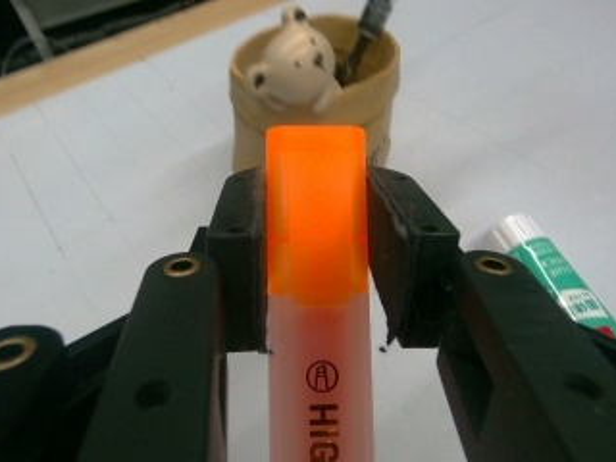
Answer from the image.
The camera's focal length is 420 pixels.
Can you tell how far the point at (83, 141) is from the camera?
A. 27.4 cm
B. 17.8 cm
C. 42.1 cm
A
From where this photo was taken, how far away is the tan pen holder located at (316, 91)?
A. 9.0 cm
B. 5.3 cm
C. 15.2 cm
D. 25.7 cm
C
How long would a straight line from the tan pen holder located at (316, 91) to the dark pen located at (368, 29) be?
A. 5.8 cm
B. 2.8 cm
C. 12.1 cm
A
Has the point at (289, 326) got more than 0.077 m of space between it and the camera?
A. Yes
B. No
A
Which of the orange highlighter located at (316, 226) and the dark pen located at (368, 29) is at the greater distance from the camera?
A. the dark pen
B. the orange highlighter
A
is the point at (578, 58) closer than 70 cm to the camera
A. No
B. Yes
B
